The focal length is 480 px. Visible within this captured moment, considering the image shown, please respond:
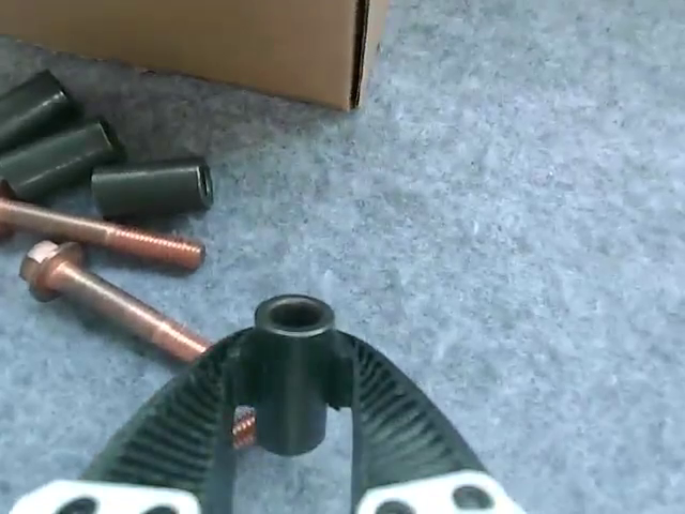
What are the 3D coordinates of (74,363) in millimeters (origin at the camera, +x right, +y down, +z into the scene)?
(-87, 33, 152)

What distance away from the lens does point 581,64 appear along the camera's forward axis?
0.587 ft

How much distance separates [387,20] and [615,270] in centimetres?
12.3

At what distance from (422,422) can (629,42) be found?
16.9cm

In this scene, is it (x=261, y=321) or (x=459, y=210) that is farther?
(x=459, y=210)

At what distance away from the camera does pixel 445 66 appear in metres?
0.181

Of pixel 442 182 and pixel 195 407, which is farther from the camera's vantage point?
pixel 442 182

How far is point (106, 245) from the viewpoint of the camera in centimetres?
15.6

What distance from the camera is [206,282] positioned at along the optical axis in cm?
15.9

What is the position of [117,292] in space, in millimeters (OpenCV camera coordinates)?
(-71, 11, 148)

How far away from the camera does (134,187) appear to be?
0.509 ft

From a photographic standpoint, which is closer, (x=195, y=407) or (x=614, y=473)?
(x=195, y=407)

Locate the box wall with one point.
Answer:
(215,44)

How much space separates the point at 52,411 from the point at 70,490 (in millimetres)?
91

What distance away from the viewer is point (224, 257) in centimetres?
16.1

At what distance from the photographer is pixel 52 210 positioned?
6.63 inches

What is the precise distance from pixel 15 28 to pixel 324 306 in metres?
0.169

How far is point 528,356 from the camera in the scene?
149 mm
